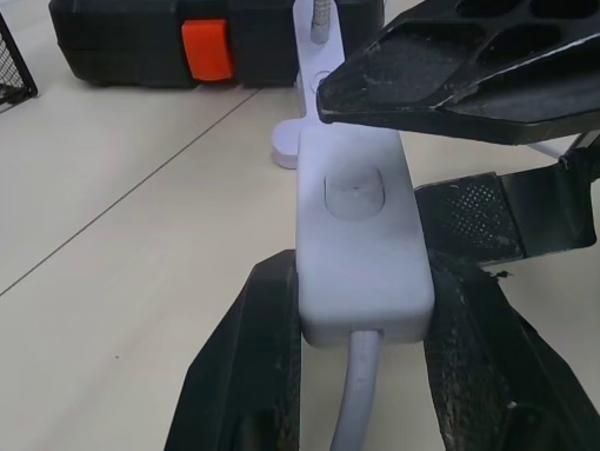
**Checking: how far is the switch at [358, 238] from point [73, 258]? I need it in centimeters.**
19.4 cm.

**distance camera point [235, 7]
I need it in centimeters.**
30.4 cm.

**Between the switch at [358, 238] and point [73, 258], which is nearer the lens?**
The switch at [358, 238].

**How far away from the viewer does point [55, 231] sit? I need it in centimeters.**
24.9 cm.

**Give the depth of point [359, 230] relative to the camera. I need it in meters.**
0.084 m.

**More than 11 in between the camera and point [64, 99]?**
Yes.

